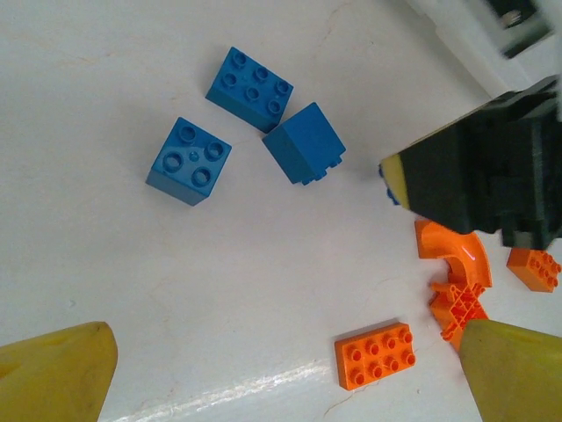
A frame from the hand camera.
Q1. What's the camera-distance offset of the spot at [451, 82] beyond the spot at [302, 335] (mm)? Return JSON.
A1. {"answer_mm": 102}

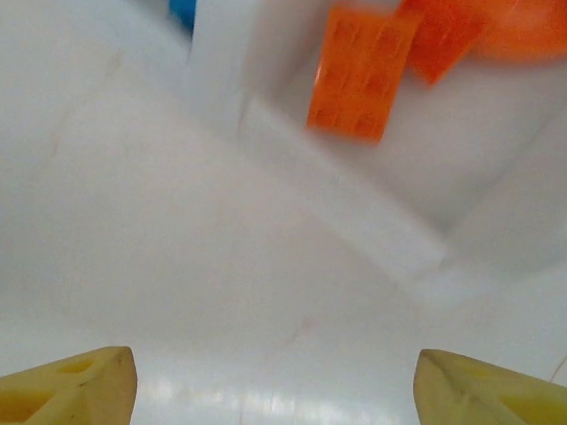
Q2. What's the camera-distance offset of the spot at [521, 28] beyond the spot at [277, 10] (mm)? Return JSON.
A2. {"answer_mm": 30}

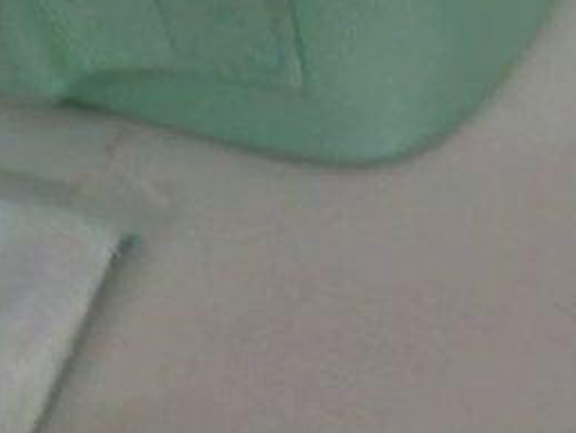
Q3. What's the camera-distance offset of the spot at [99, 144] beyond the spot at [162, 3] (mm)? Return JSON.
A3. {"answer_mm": 45}

